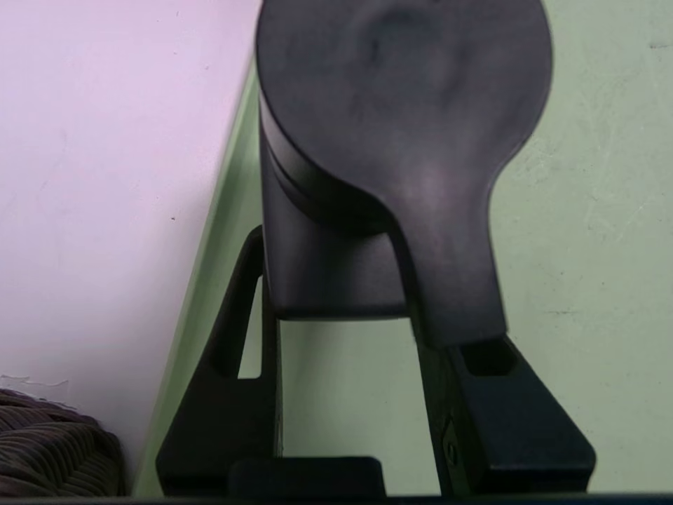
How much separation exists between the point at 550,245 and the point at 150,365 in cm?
17.0

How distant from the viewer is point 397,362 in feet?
0.594

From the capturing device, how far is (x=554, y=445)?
0.071 m

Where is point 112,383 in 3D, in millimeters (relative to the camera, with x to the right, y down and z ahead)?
(-96, 56, 187)

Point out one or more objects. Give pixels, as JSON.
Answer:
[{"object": "bottle", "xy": [351, 231]}]

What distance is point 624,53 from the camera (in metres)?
0.187

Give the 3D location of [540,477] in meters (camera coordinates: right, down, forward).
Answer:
(0.030, 0.033, 0.068)

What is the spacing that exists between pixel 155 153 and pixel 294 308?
0.131 m

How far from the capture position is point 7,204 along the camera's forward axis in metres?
0.195

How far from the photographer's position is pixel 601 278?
0.181 metres

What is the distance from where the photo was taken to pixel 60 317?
19.0 cm

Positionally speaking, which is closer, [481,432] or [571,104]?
[481,432]

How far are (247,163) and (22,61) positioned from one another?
121 mm

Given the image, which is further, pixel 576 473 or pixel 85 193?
pixel 85 193

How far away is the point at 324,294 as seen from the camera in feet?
0.316

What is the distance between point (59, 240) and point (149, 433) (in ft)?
0.305

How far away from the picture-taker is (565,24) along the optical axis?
18.9cm
